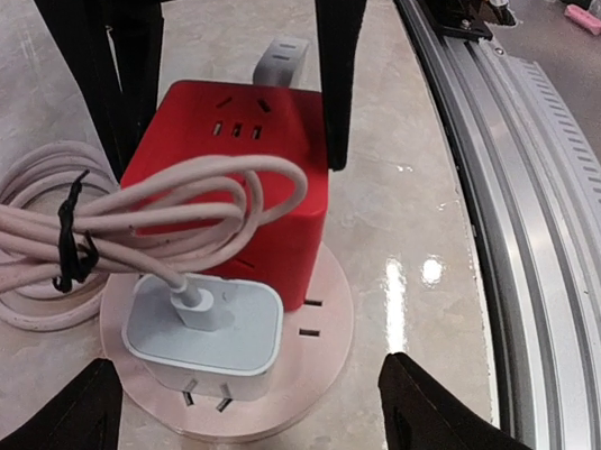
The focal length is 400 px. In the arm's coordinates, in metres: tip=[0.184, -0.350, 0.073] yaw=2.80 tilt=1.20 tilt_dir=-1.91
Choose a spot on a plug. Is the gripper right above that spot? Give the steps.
Plug: pixel (206, 324)
Spot straight below the gripper: (248, 378)
Error right in the picture ≈ -0.011 m
Error up in the picture ≈ 0.013 m
Picture right, in the arm's axes = (cos(yaw), sin(yaw)) = (cos(2.80), sin(2.80)) = (-0.942, 0.335)
Picture up, in the arm's axes = (-sin(yaw), cos(yaw)) = (-0.335, -0.942)
Move = error right * picture right + error up * picture up = -0.011 * (-0.942, 0.335) + 0.013 * (-0.335, -0.942) = (0.006, -0.016) m
New position = tip + move = (0.184, -0.350) + (0.006, -0.016) = (0.190, -0.366) m
Length of the move = sqrt(0.006^2 + (-0.016)^2) = 0.017 m
Lined up (within 0.02 m)? 0.017 < 0.02, so yes
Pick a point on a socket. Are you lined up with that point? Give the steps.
Socket: pixel (276, 259)
Spot straight below the gripper: (248, 378)
Error right in the picture ≈ 0.009 m
Error up in the picture ≈ 0.035 m
Picture right, in the arm's axes = (cos(yaw), sin(yaw)) = (cos(2.80), sin(2.80)) = (-0.942, 0.335)
Picture up, in the arm's axes = (-sin(yaw), cos(yaw)) = (-0.335, -0.942)
Move = error right * picture right + error up * picture up = 0.009 * (-0.942, 0.335) + 0.035 * (-0.335, -0.942) = (-0.020, -0.030) m
New position = tip + move = (0.184, -0.350) + (-0.020, -0.030) = (0.164, -0.380) m
Length of the move = sqrt((-0.020)^2 + (-0.030)^2) = 0.036 m
Lined up (within 0.02 m)? 0.036 >= 0.02, so no
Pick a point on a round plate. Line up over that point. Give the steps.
Round plate: pixel (327, 327)
Spot straight below the gripper: (248, 378)
Error right in the picture ≈ 0.030 m
Error up in the picture ≈ 0.029 m
Picture right, in the arm's axes = (cos(yaw), sin(yaw)) = (cos(2.80), sin(2.80)) = (-0.942, 0.335)
Picture up, in the arm's axes = (-sin(yaw), cos(yaw)) = (-0.335, -0.942)
Move = error right * picture right + error up * picture up = 0.030 * (-0.942, 0.335) + 0.029 * (-0.335, -0.942) = (-0.038, -0.017) m
New position = tip + move = (0.184, -0.350) + (-0.038, -0.017) = (0.146, -0.367) m
Length of the move = sqrt((-0.038)^2 + (-0.017)^2) = 0.042 m
Already lined up (within 0.02 m)? 0.042 >= 0.02, so no
